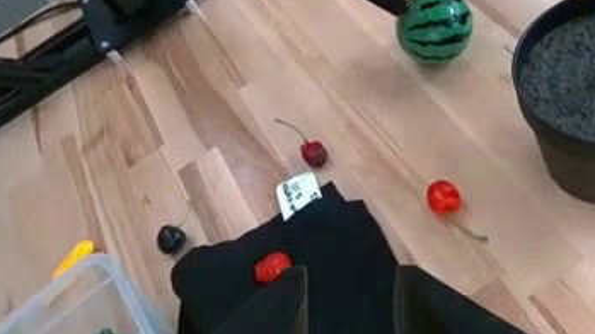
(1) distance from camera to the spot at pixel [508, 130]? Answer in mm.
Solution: approximately 424 mm
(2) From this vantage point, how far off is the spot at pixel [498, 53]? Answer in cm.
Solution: approximately 46.9 cm
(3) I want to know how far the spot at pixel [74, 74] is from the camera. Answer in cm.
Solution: approximately 66.1 cm
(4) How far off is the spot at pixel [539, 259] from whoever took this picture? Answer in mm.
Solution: approximately 362 mm
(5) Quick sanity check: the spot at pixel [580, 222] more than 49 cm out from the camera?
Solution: no
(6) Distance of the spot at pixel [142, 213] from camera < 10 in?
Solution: no
